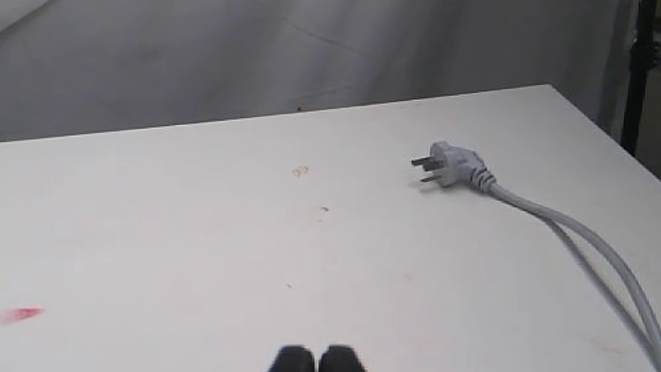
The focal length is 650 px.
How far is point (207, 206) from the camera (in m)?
0.527
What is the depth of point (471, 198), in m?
0.508
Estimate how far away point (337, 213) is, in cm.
50.5
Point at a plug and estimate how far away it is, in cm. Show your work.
Pixel: (450, 165)
Edges: (418, 158), (492, 174)
Apparent size = √((492 − 418)² + (174 − 158)²) = 76 px
Physical size ≈ 5.9 cm
Depth = focal length × physical size / apparent size = 650 × 5.9 / 76 = 50.5 cm
